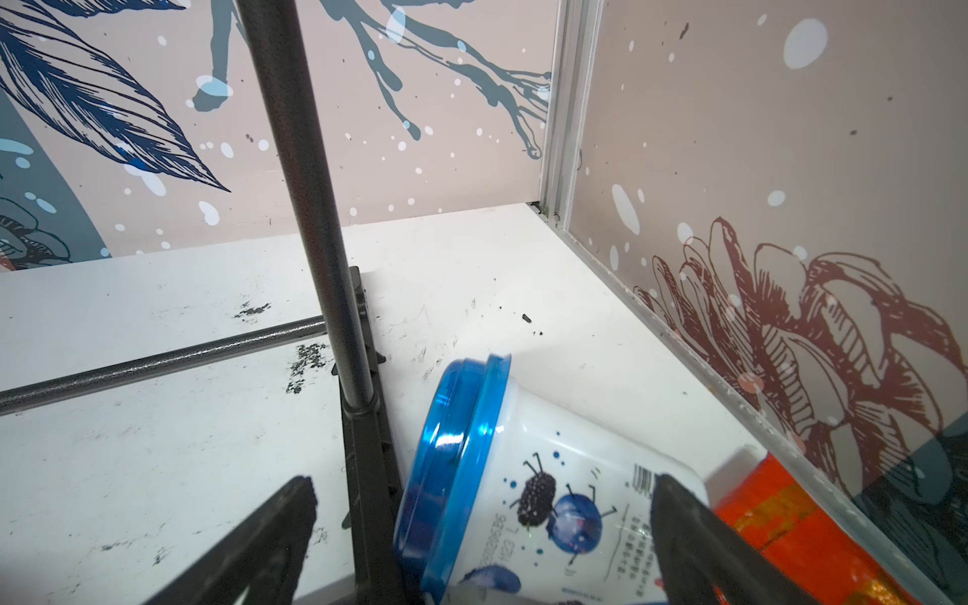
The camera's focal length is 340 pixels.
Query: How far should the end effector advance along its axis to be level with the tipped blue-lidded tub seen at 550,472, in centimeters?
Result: 2.4 cm
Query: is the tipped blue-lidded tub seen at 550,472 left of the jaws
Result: no
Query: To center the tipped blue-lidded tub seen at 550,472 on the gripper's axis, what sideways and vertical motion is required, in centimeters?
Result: right by 2.5 cm / down by 2.3 cm
